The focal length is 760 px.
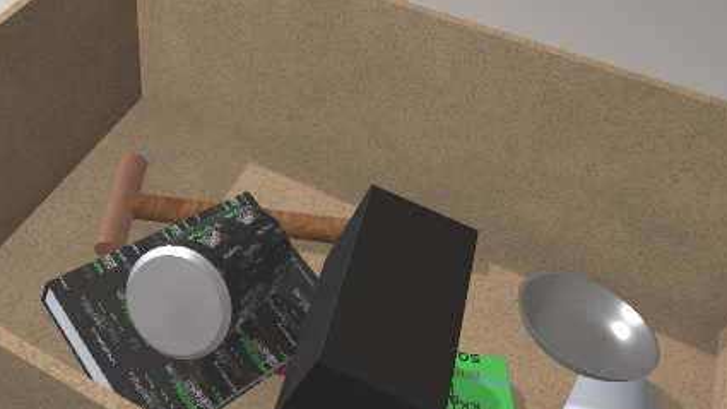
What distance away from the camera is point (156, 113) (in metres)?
0.796

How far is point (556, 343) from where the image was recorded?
617 mm

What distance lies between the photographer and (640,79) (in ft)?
1.949

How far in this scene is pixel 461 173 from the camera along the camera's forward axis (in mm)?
717

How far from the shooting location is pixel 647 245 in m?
0.698

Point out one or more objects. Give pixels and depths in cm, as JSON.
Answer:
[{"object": "bowl", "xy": [587, 327], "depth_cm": 64.1}, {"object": "can", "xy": [207, 281], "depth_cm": 41.5}]

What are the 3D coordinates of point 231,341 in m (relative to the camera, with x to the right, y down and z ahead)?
(-0.090, 0.093, 0.522)

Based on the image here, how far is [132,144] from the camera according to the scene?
76.1cm

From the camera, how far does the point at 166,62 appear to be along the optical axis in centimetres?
75.6

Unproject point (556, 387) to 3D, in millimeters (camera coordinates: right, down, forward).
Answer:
(148, 143, 672)

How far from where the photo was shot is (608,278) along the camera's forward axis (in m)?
0.740
